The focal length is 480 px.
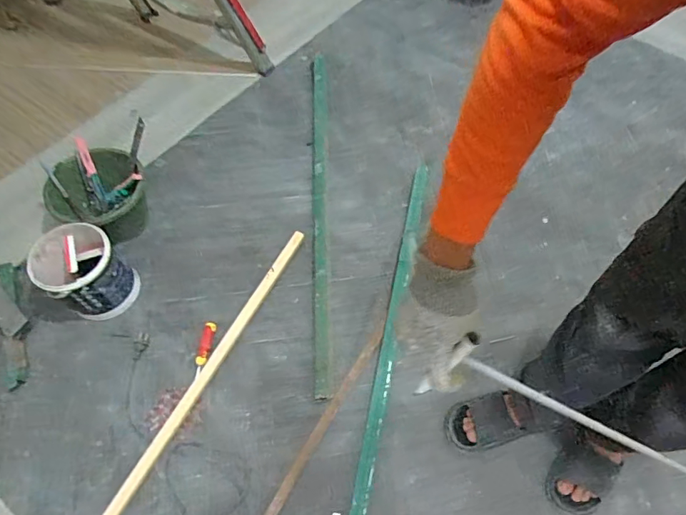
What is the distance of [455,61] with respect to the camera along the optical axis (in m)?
1.66

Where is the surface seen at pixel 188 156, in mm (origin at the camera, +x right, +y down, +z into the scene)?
(-511, -333, 1680)

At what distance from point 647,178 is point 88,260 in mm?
1600

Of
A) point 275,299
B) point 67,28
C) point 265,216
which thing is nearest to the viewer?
point 275,299

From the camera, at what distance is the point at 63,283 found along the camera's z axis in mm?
1202

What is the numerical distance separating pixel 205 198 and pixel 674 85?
167.6 centimetres

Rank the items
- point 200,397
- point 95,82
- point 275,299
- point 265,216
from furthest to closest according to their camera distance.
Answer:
point 95,82
point 265,216
point 275,299
point 200,397

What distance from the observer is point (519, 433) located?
1084mm

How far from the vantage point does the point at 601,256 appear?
133.9cm

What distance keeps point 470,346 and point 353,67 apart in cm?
156.6

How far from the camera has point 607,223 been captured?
137.0 cm

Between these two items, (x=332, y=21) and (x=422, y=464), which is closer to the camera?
(x=422, y=464)

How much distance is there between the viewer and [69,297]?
1234mm

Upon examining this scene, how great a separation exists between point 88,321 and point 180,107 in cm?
82.1

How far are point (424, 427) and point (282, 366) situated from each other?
0.39 metres

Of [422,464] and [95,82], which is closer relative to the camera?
[422,464]

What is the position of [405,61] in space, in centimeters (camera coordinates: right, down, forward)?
(24.2, -73.1, 183.2)

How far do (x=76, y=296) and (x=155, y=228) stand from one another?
1.100 feet

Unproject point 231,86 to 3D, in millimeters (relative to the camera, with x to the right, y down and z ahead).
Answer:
(-387, -606, 1786)

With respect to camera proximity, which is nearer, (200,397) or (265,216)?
(200,397)

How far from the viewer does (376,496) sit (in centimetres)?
104.4

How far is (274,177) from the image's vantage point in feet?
5.22

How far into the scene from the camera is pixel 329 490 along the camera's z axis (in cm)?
107.7
